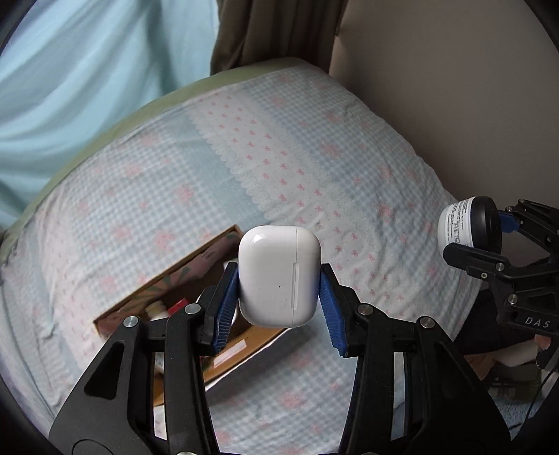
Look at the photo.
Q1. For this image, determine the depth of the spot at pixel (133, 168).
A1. 42.2 cm

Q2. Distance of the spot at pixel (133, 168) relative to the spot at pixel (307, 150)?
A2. 42.7 cm

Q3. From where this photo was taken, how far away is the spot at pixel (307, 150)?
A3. 50.0 cm

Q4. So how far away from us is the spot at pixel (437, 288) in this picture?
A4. 40.3 cm

